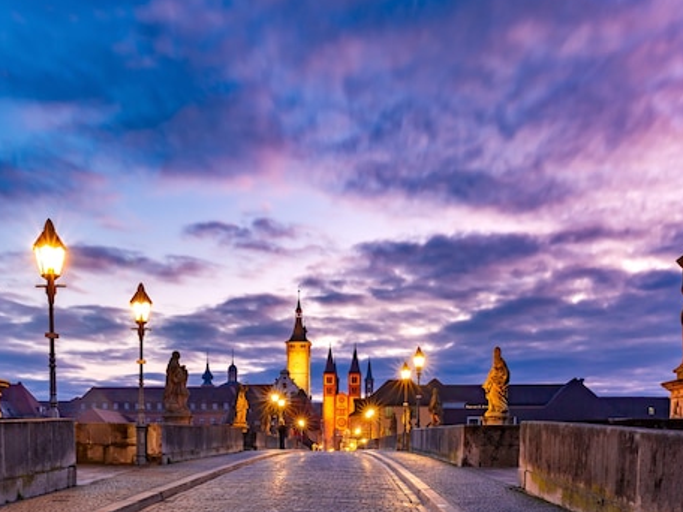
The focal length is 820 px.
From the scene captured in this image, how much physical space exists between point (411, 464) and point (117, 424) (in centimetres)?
777

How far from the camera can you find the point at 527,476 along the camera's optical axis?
40.5 feet

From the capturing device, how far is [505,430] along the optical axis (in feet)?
63.1

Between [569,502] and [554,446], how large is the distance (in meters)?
1.01

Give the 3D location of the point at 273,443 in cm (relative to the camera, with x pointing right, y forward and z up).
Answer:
(-459, 5508, -1264)

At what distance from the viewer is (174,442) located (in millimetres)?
20563

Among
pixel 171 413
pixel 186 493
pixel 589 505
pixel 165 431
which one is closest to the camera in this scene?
pixel 589 505

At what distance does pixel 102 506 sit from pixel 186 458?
1232 cm

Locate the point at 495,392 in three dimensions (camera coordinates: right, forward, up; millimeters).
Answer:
(4909, 26670, -4399)

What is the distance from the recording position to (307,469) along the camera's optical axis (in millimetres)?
20793

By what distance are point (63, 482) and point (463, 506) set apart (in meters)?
5.93

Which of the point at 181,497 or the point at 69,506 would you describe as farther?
the point at 181,497

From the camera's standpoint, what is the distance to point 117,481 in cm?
1389

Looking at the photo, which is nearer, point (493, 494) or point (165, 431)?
point (493, 494)

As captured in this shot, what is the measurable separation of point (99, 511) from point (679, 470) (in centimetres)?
636

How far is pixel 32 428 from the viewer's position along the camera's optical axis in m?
11.2

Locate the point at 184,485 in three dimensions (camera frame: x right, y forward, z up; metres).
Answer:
(-2.66, 13.85, -3.91)

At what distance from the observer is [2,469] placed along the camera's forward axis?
33.1ft

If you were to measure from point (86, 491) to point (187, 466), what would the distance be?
7.39 meters

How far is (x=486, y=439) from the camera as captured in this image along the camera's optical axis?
19313mm

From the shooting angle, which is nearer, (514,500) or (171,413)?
(514,500)

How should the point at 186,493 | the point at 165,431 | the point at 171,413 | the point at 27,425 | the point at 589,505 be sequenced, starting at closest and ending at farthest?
the point at 589,505 < the point at 27,425 < the point at 186,493 < the point at 165,431 < the point at 171,413

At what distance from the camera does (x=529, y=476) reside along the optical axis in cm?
1224
